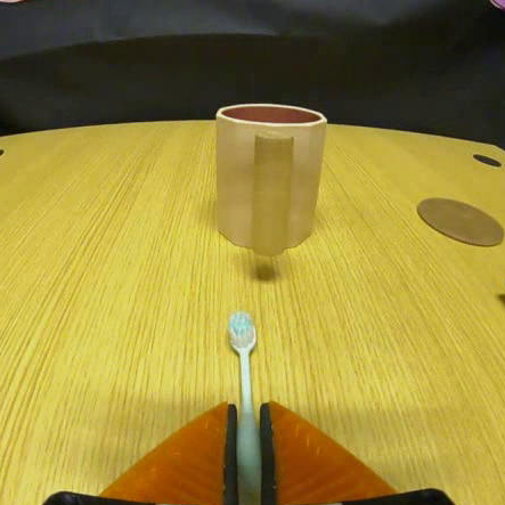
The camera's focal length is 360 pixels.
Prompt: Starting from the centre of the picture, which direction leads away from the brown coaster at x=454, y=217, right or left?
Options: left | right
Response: left

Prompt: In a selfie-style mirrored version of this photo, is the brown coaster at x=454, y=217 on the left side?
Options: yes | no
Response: yes

